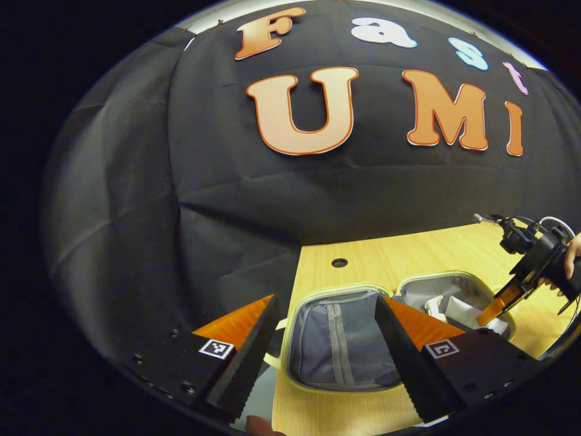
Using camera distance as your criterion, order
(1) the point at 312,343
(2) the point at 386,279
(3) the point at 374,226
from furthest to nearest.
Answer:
(3) the point at 374,226 → (2) the point at 386,279 → (1) the point at 312,343

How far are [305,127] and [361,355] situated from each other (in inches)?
26.54

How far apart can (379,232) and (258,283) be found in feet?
1.828

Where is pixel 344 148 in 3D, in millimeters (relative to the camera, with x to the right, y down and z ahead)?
(155, -241, 531)

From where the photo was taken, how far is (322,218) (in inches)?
27.15

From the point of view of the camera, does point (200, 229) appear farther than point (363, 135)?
Yes

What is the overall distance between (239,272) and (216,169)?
0.470 meters

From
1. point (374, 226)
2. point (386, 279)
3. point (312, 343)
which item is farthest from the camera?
point (374, 226)

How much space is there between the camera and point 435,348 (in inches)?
2.10

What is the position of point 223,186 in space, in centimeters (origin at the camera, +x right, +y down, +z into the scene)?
(-24.3, -12.6, 65.4)

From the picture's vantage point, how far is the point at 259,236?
76.7 centimetres

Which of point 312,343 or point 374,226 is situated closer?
point 312,343

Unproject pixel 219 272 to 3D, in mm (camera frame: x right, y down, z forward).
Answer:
(-306, 253, 747)

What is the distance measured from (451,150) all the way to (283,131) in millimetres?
581

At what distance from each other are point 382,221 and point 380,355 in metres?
0.518

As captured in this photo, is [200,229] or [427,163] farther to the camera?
[200,229]

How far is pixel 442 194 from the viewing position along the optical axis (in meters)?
0.547

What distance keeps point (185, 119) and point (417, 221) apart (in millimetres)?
973

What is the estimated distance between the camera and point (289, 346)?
0.310 m

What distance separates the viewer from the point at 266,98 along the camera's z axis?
0.483m

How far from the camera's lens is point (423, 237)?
61.5 cm

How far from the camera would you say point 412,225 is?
0.632m

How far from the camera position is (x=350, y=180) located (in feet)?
1.931
